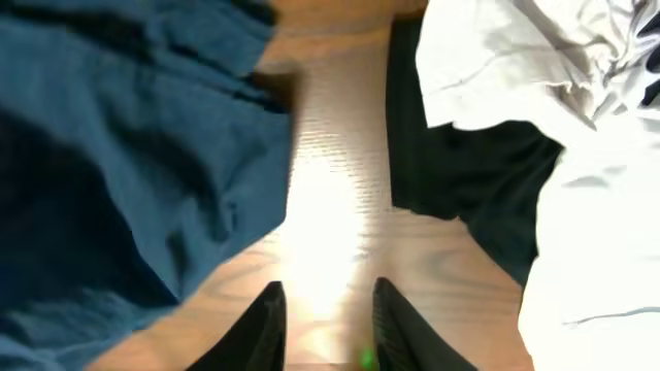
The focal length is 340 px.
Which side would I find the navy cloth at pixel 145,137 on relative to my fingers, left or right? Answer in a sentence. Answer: To reach the navy cloth at pixel 145,137, the hand has to go left.
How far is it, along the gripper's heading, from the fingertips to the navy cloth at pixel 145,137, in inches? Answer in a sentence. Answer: The remaining forward travel before the fingers are even with the navy cloth at pixel 145,137 is 7.9 inches.
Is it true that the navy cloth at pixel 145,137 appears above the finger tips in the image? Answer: Yes.
